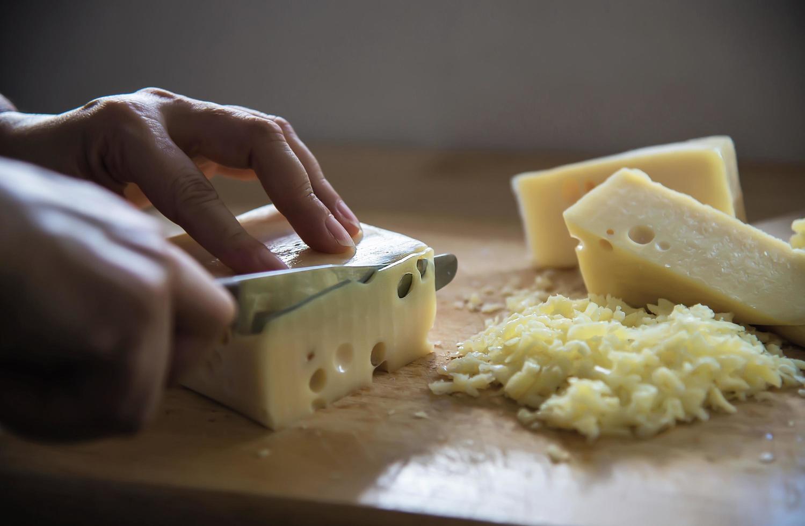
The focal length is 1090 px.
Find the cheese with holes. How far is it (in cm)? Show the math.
Pixel: (321, 327)
Endpoints: (198, 392), (432, 264)
Apparent size = √((432 - 198)² + (392 - 264)²) = 267 px
True size ≈ 13.2 cm
Distance from the camera = focal length · true size / apparent size = 1090 · 13.2 / 267 = 53.9 cm
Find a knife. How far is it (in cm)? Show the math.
Pixel: (307, 288)
Endpoints: (237, 300), (457, 261)
Apparent size = √((457 - 237)² + (300 - 261)²) = 223 px
True size ≈ 10.5 cm
Distance from the camera = focal length · true size / apparent size = 1090 · 10.5 / 223 = 51.3 cm
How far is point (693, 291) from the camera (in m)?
0.582
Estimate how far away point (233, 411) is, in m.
0.529
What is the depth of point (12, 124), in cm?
62.6
